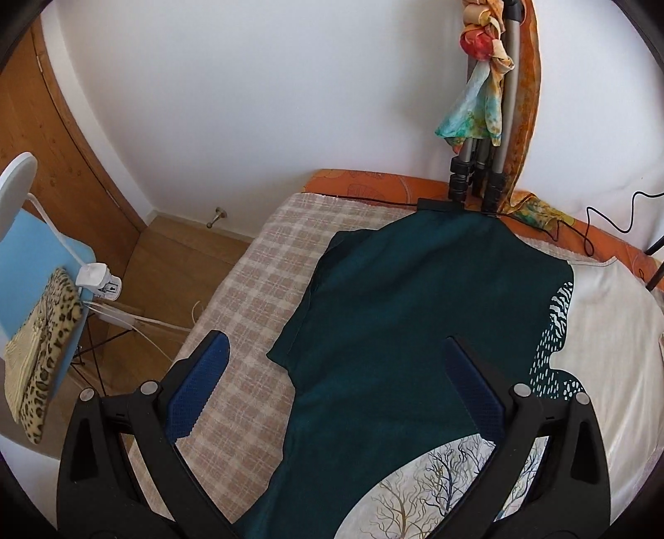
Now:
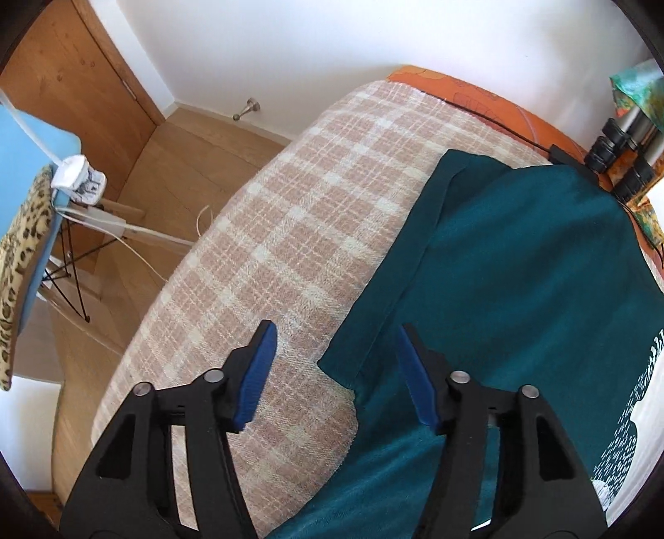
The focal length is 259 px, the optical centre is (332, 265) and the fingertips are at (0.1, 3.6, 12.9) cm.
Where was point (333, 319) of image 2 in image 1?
[274, 342]
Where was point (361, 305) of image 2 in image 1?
[285, 331]
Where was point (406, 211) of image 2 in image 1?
[309, 279]
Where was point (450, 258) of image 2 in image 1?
[331, 297]
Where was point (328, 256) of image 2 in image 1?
[271, 312]
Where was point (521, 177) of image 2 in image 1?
[379, 234]
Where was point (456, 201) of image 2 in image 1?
[333, 263]
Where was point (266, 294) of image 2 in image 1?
[242, 337]
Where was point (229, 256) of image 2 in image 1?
[220, 321]
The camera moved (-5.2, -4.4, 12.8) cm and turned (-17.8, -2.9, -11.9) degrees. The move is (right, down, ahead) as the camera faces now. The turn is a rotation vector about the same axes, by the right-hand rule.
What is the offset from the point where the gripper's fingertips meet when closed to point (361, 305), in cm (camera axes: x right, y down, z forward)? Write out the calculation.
Match in image 1: (285, 331)
Lens distortion: small
Corrected for the turn = (285, 331) rotated by (17.8, 2.9, 11.9) degrees = (295, 240)
Disparity in x = 295 - 361 = -66 px
Pixels from centre = 295 - 332 = -37 px
Depth = (focal length * move right - pixels from centre * move ahead) / disparity = (259 * (-5.2) - (-37) * 12.8) / (-66) = (-1346.8 - (-473.6)) / (-66) = -873.2 / (-66) = 13.2 cm
Right of the camera = (x - centre x) * depth / focal length = (361 - 332) * 13.2 / 259 = 1.5 cm
Down from the camera = (y - centre y) * depth / focal length = (305 - 265) * 13.2 / 259 = 2.0 cm
Offset = (right, down, depth) - fingertips = (1.5, 2.0, 13.2) - (0.1, 3.6, 12.9) = (1.4, -1.6, 0.3) cm
If I closed now, would that point be between the fingertips? maybe
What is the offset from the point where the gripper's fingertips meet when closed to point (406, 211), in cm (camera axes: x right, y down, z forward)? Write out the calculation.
Match in image 1: (309, 279)
Lens distortion: small
Corrected for the turn = (309, 279) rotated by (17.8, 2.9, 11.9) degrees = (328, 194)
Disparity in x = 328 - 406 = -78 px
Pixels from centre = 328 - 332 = -4 px
Depth = (focal length * move right - pixels from centre * move ahead) / disparity = (259 * (-5.2) - (-4) * 12.8) / (-78) = (-1346.8 - (-51.2)) / (-78) = -1295.6 / (-78) = 16.6 cm
Right of the camera: about 5.0 cm
Down from the camera: about -3.6 cm
Offset = (right, down, depth) - fingertips = (5.0, -3.6, 16.6) - (0.1, 3.6, 12.9) = (4.9, -7.2, 3.7) cm
If I closed now, would that point be between the fingertips? no
